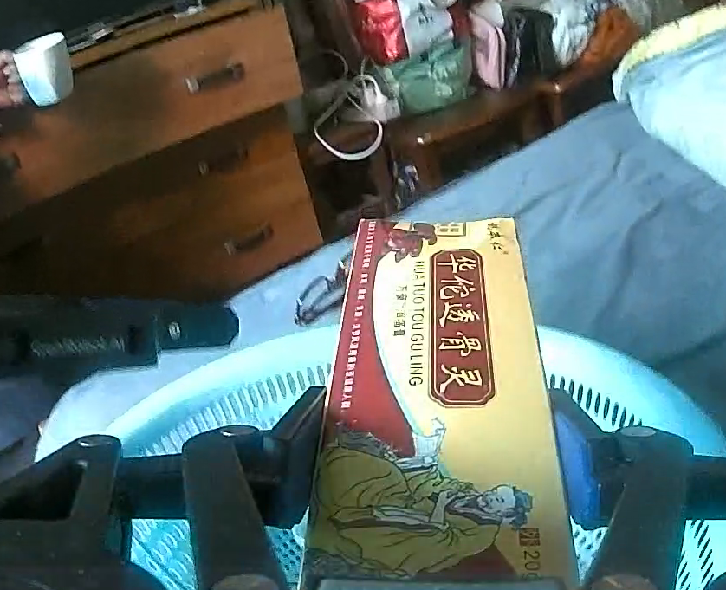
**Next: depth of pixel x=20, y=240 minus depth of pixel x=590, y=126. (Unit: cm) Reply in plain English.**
About 19.9 centimetres further away.

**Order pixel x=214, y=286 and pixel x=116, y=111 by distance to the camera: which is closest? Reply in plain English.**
Pixel x=116, y=111, I think.

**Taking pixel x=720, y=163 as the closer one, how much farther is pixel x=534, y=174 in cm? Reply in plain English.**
19.1 centimetres behind.

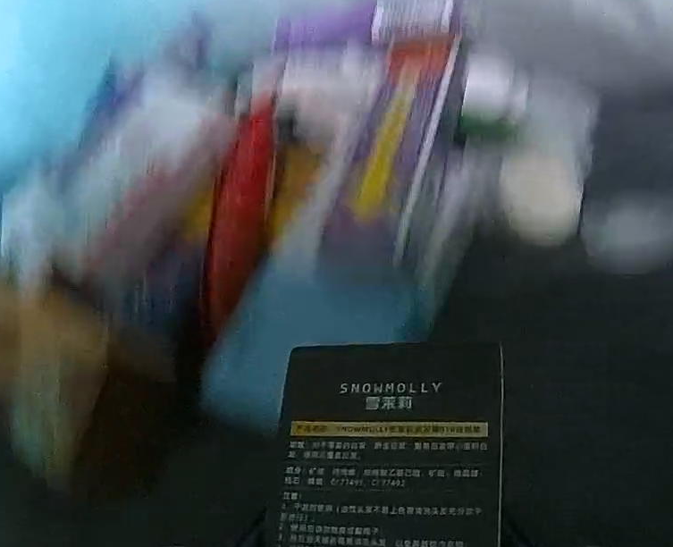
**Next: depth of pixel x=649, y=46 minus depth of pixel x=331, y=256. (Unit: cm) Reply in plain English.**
About 7.6 centimetres further away.

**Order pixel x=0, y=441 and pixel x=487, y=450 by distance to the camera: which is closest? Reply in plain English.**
Pixel x=487, y=450, I think.

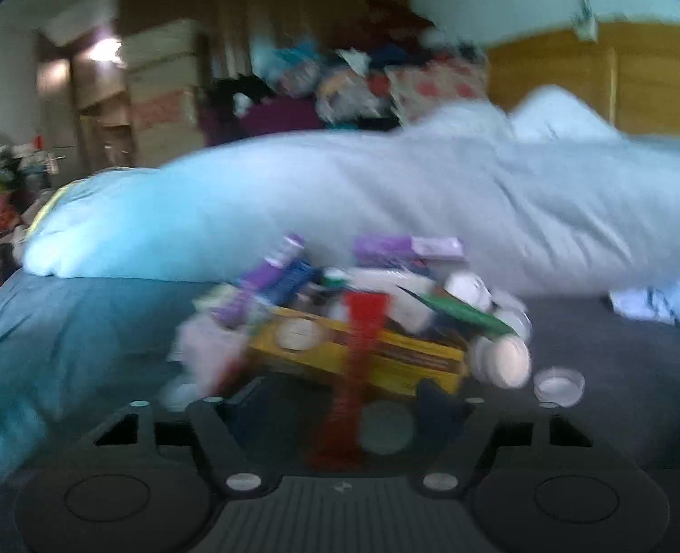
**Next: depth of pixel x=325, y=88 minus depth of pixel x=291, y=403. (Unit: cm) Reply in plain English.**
About 133.5 centimetres further away.

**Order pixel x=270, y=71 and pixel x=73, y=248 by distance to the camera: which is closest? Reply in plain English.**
Pixel x=73, y=248, I think.

